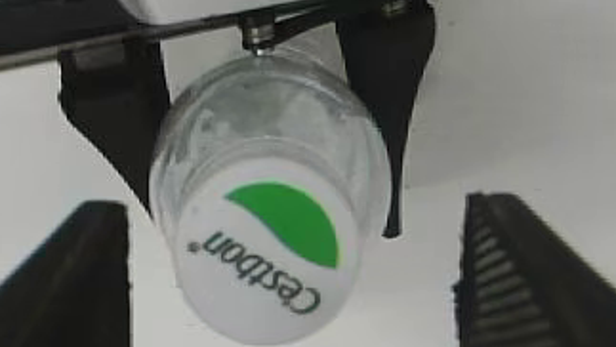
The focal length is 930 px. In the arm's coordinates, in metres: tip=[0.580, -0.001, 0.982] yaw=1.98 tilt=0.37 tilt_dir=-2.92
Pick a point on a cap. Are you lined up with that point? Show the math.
Cap: pixel (258, 250)
Where the gripper would land: (280, 205)
Gap right in the image ~ -0.004 m
Gap up in the image ~ -0.008 m
Image right, in the arm's axes = (cos(yaw), sin(yaw)) = (cos(1.98), sin(1.98)) = (-0.398, 0.917)
Image up, in the arm's axes = (-sin(yaw), cos(yaw)) = (-0.917, -0.398)
Move = gap right * image right + gap up * image up = -0.004 * (-0.398, 0.917) + (-0.008) * (-0.917, -0.398) = (0.009, 0.000) m
New position = tip + move = (0.580, -0.001) + (0.009, 0.000) = (0.589, -0.001) m
Length of the move = sqrt(0.009**2 + 0.000**2) = 0.009 m
Lined up (within 0.02 m)? 0.009 < 0.02, so yes
